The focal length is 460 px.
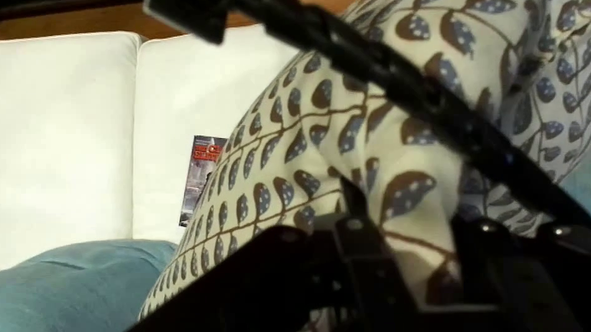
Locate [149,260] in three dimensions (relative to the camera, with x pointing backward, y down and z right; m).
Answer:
(-0.794, 0.164, -0.253)

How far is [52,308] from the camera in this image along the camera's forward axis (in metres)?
0.614

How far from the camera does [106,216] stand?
91.9 cm

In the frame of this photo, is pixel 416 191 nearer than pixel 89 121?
Yes

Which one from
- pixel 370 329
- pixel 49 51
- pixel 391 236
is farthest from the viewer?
pixel 49 51

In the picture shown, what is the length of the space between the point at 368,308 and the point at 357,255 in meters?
0.021

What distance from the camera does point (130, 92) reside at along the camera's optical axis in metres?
0.949

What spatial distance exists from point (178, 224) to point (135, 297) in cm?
19.4

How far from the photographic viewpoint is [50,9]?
1.661 meters

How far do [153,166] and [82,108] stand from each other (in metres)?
0.216

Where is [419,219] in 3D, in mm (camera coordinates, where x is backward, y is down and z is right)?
(-128, 15, 35)

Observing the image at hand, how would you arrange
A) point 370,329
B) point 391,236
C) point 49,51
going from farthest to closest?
point 49,51, point 391,236, point 370,329

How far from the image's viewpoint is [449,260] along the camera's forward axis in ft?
0.378

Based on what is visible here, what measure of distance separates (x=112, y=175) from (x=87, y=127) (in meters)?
0.123

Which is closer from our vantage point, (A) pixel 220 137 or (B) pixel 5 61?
(A) pixel 220 137

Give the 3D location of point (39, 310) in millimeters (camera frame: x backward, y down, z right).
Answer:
(-607, 191, -338)

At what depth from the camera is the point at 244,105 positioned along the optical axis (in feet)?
2.886

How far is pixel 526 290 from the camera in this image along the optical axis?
0.305 feet

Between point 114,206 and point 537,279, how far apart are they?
3.025 feet

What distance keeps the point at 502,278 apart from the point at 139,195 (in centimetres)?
89.0

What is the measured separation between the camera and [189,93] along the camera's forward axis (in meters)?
0.913

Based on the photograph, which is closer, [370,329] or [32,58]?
[370,329]

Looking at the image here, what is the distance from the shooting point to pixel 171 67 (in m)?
0.934
